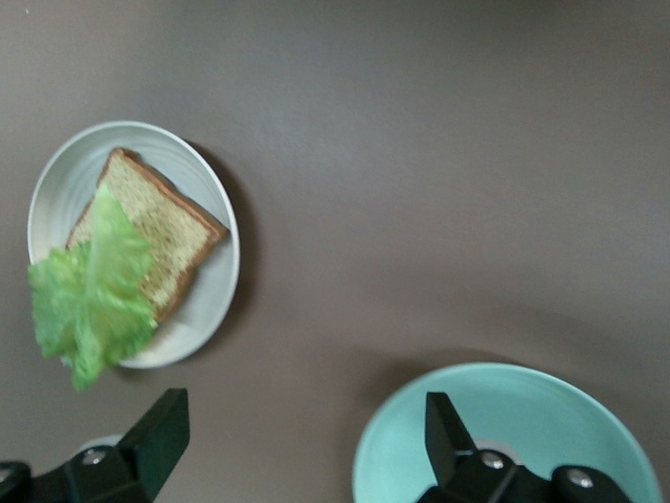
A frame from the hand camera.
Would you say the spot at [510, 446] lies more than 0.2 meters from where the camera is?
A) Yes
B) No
A) Yes

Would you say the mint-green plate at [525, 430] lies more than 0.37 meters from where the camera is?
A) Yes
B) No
B) No

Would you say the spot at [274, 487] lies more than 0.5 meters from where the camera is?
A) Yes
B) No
B) No

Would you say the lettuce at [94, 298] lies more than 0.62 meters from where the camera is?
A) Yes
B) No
B) No

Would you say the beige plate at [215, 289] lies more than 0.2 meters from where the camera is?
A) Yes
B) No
A) Yes

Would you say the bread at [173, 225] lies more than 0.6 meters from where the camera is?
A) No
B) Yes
A) No

